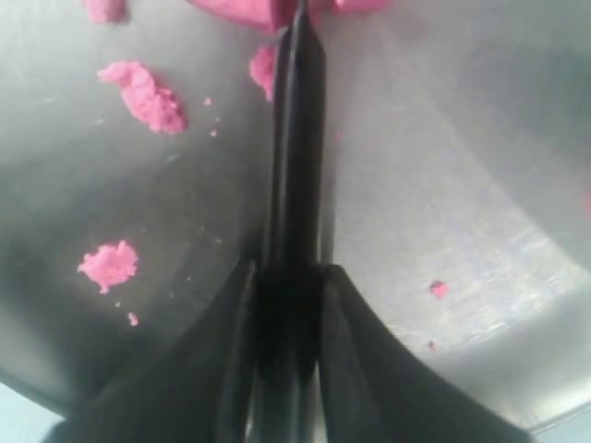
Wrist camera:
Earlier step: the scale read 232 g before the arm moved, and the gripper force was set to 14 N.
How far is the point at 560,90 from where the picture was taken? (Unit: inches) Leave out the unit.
4.4
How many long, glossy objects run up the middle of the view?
There is one.
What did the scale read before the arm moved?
The scale read 232 g.
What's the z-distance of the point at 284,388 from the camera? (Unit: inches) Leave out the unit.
4.3
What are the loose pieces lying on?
A grey metal dish
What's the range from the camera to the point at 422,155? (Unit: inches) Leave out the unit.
4.5
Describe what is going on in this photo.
A long, glossy black object runs up the middle of the view, with the dark gripper fingers on either side of it at the bottom. Behind it is a grey metal dish with crumbly pink pieces scattered over it. Larger pink pieces are at the top edge.
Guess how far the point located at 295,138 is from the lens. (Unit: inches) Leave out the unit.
4.1
